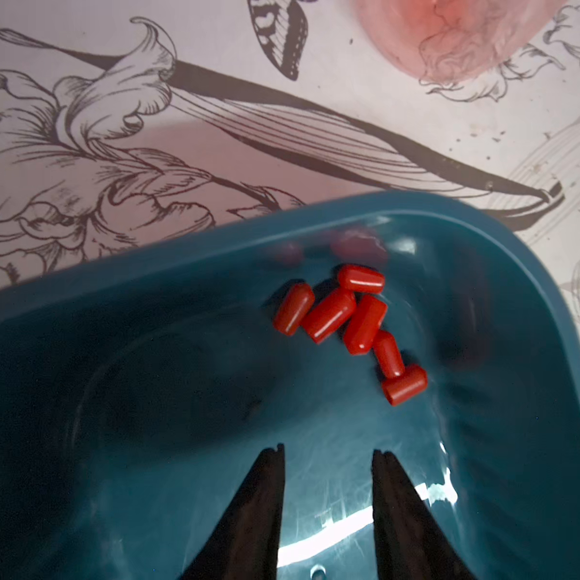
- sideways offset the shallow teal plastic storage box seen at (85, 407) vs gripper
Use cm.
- 8.4 cm to the left to line up with the shallow teal plastic storage box seen at (85, 407).
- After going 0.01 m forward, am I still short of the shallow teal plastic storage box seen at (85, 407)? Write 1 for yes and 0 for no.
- 1
